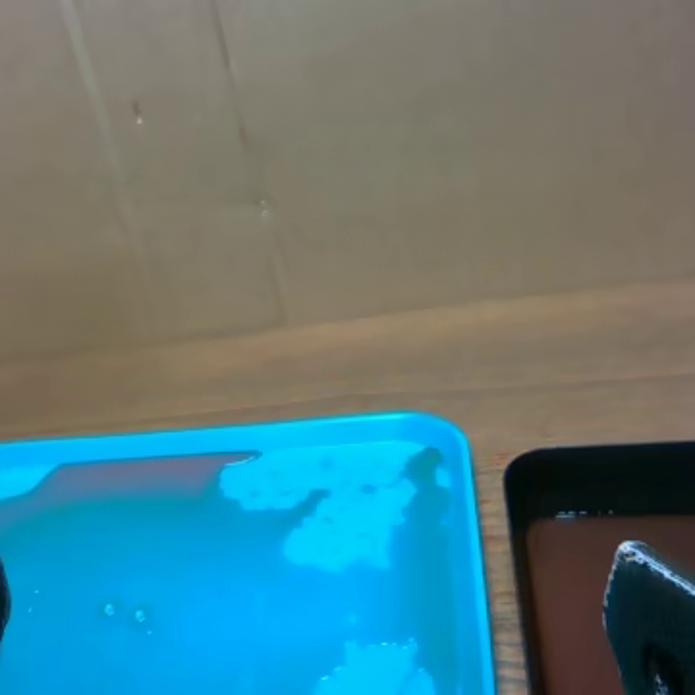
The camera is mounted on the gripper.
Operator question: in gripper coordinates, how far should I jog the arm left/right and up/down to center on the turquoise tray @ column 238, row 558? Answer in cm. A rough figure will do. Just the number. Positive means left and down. (4, 19)
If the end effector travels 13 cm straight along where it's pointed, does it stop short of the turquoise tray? Yes
